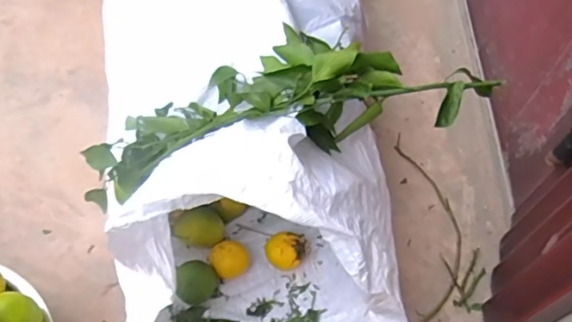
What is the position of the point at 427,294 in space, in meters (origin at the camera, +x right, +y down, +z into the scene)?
(0.205, 0.194, 0.769)

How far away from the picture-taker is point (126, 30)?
2.671 ft

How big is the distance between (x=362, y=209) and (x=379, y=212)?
0.131 feet

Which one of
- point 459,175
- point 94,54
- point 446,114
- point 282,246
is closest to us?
point 446,114

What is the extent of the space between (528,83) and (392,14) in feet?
1.260

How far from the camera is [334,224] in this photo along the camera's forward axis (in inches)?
20.71

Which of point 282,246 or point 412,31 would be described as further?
point 412,31

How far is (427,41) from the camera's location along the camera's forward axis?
1.042m

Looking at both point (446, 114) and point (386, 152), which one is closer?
point (446, 114)

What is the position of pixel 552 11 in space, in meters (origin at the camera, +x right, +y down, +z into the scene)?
(0.370, -0.207, 0.735)

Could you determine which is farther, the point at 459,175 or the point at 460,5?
the point at 460,5

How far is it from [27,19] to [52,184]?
0.390 meters

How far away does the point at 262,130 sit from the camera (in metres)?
0.576

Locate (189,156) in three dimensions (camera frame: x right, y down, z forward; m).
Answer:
(-0.106, -0.005, 0.587)

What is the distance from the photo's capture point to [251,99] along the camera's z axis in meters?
0.557

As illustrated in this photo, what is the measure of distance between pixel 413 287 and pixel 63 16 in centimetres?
81.6

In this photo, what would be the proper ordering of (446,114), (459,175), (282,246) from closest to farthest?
(446,114) < (282,246) < (459,175)

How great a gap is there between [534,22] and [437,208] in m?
0.313

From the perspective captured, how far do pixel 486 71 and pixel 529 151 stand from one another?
9.17 inches

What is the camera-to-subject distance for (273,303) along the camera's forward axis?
29.30 inches

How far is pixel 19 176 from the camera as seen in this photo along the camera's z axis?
2.782 ft

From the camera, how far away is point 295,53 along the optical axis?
2.004 ft

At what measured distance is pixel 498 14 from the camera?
35.08 inches
